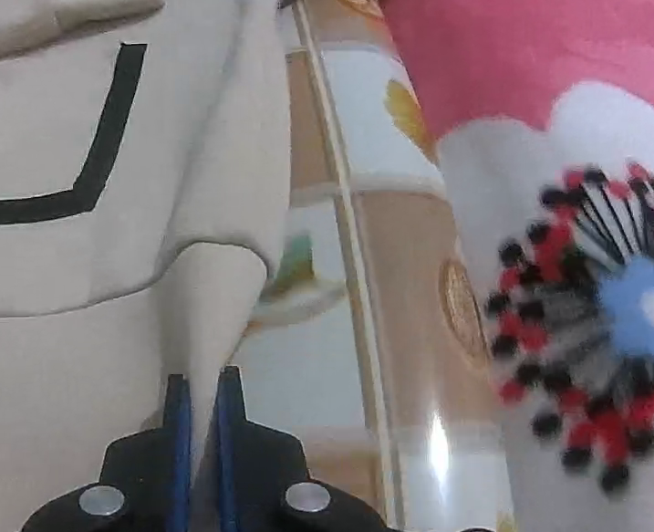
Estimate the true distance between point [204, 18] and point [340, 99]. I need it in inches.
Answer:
4.3 in
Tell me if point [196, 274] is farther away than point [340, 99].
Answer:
No
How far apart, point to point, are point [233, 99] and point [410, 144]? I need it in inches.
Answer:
3.1 in
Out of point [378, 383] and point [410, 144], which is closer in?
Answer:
Point [378, 383]
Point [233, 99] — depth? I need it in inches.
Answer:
9.1 in
